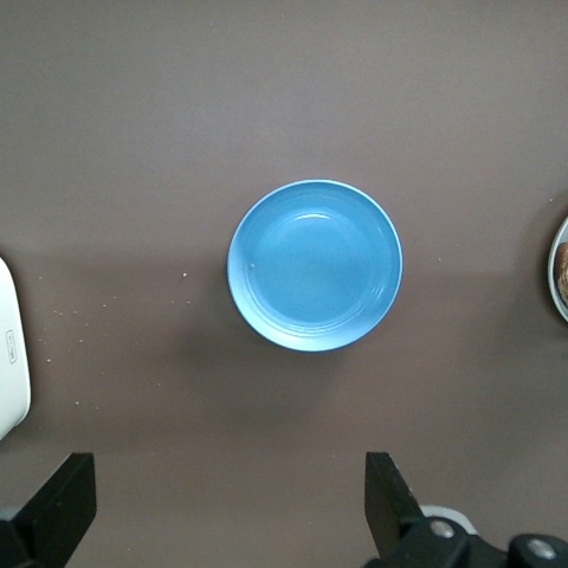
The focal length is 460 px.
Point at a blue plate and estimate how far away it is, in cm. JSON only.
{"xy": [316, 251], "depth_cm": 53.1}
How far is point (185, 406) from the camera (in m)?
0.58
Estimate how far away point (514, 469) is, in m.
0.62
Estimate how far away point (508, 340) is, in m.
0.57
